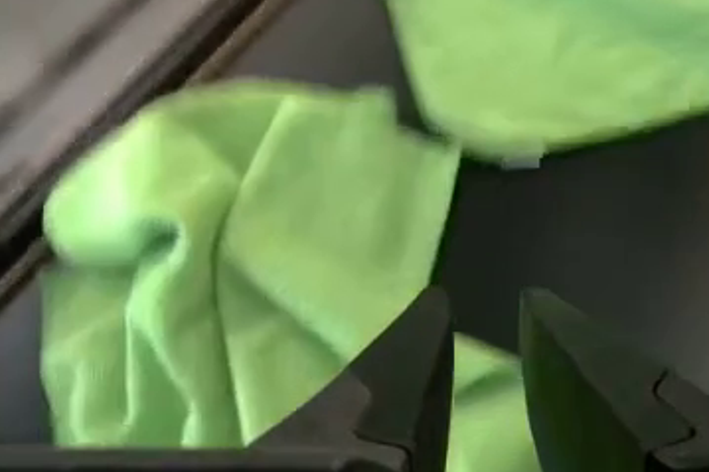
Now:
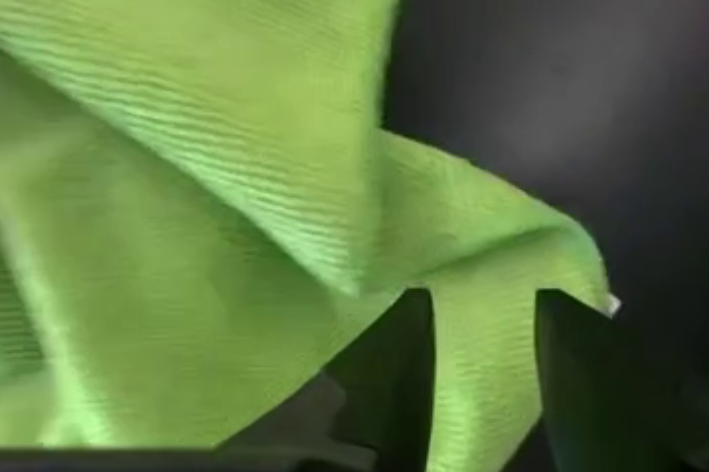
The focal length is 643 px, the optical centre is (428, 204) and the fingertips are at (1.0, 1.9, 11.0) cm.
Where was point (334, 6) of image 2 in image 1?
[400, 270]
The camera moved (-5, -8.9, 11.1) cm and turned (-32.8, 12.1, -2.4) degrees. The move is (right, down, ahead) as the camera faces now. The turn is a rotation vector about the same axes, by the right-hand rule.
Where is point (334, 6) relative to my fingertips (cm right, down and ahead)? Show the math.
In image 1: (400, 270)
Lens distortion: small
Corrected for the turn = (400, 270) rotated by (32.8, -12.1, 2.4) degrees = (250, -134)
Shift in y = -134 − 6 = -140 px
Pixels from centre = -134 − 204 = -338 px
Depth = (focal length × move down − pixels from centre × move ahead) ÷ shift = (643 × (-8.9) − (-338) × 11.1) ÷ (-140) = (-5722.7 − (-3751.8)) ÷ (-140) = -1970.9 ÷ (-140) = 14.1 cm
Right of the camera = (x − centre x) × depth ÷ focal length = (334 − 428) × 14.1 ÷ 643 = -2.1 cm
Down from the camera = (y − centre y) × depth ÷ focal length = (6 − 204) × 14.1 ÷ 643 = -4.3 cm
Offset = (right, down, depth) − fingertips = (-2.1, -4.3, 14.1) − (1.0, 1.9, 11.0) = (-3.1, -6.2, 3.1) cm
Between the fingers? no
